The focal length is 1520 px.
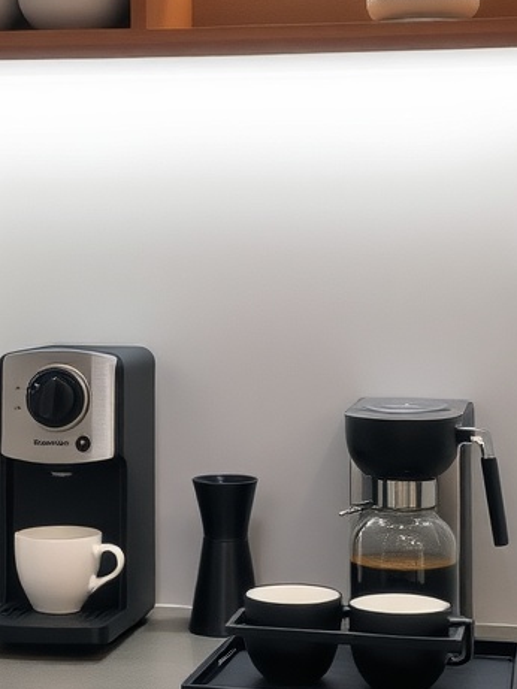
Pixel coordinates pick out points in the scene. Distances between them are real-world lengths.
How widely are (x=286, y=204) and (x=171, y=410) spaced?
345 millimetres

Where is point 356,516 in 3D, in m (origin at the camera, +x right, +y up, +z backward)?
(0.13, -0.24, -2.11)

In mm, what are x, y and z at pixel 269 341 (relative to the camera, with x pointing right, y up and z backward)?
(16, 4, -2189)

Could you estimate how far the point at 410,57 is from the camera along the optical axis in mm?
1961

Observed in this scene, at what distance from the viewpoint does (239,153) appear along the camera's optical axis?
218 cm

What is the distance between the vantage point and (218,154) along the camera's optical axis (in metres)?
2.19

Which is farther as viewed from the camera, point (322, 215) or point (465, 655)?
point (322, 215)

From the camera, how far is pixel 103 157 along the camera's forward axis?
222 centimetres

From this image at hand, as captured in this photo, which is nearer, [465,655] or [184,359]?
[465,655]

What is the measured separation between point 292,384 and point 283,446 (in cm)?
9

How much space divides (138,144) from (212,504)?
55cm

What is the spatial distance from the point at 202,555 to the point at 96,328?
392 millimetres

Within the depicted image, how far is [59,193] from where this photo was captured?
2239 mm

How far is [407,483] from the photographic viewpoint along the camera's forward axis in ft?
6.28

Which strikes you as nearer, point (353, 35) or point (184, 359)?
point (353, 35)

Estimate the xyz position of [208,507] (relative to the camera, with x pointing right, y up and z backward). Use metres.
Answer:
(-0.07, -0.22, -2.05)

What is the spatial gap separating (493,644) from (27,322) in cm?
83

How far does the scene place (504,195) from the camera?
6.97ft

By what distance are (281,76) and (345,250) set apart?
0.26 meters

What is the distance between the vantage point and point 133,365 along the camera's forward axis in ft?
6.84

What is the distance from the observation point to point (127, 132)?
87.2 inches
